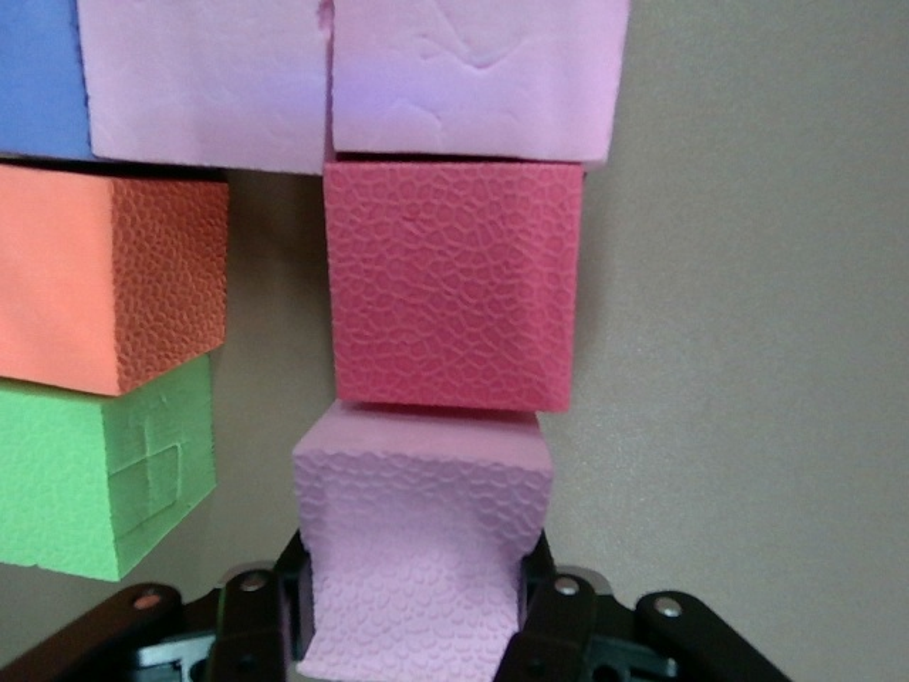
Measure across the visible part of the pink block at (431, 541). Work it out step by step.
Actual size ≈ 5.7 cm
Edge pixels: (303, 541), (537, 541)
Apparent size = 537 - 303 = 234 px
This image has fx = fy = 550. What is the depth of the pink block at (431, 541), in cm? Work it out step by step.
Distance = focal length × actual size / apparent size = 550 × 5.7 / 234 = 13.4 cm
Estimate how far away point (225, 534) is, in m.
0.229
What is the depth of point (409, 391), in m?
0.139
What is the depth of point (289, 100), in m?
0.125
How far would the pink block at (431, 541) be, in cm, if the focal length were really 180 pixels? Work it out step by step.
Distance = focal length × actual size / apparent size = 180 × 5.7 / 234 = 4.4 cm
